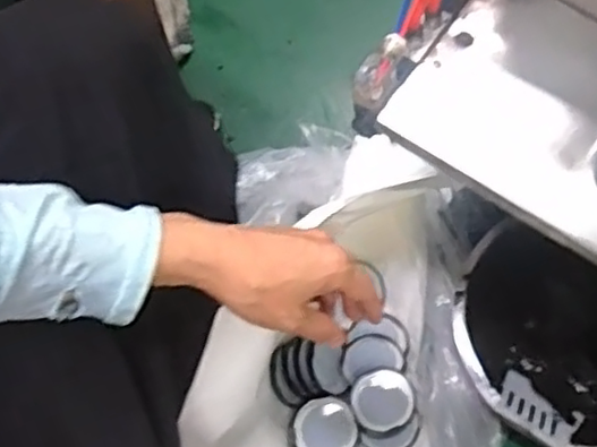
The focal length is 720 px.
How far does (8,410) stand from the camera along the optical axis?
1.510 feet

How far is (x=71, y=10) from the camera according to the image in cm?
40.8

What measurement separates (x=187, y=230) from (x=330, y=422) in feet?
1.246

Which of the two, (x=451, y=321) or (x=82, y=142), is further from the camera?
(x=451, y=321)

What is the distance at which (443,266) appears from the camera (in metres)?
0.737

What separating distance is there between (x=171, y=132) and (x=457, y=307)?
38.5 cm

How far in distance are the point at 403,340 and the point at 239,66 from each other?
409 millimetres

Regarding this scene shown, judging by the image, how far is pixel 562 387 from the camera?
719 mm

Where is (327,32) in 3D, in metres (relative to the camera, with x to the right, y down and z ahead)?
(0.039, -0.246, 0.950)

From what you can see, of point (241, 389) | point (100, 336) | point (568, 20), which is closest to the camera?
point (100, 336)

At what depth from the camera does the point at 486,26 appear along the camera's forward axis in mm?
548

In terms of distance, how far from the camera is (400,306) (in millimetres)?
757

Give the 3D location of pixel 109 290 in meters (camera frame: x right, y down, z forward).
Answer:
(-0.095, 0.034, 0.374)

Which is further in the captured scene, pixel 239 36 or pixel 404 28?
pixel 239 36

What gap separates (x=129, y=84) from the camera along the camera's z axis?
1.348ft

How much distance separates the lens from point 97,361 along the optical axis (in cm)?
47.9

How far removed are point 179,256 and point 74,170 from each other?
91mm

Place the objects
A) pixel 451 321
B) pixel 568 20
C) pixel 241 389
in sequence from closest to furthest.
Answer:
1. pixel 568 20
2. pixel 241 389
3. pixel 451 321

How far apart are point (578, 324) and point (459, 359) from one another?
0.149m

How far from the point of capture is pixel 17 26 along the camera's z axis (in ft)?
1.368

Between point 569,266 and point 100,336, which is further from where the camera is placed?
point 569,266

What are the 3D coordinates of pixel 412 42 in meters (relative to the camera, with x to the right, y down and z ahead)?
(0.085, -0.134, 0.539)

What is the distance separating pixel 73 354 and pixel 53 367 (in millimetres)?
14
